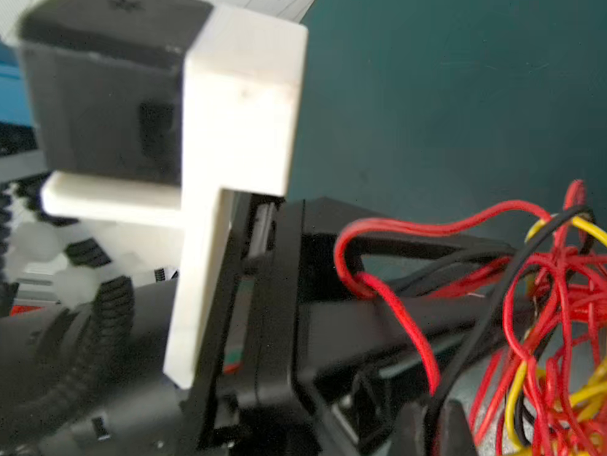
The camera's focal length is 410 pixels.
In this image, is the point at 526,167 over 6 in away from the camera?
yes
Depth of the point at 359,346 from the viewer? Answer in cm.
The point at 359,346 sits about 12.0 cm away.
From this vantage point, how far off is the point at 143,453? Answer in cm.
It's 15.7 cm away.
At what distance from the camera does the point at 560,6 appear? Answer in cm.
Maybe 25.4 cm.
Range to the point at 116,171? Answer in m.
Roughly 0.105 m.
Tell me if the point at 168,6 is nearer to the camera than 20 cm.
yes
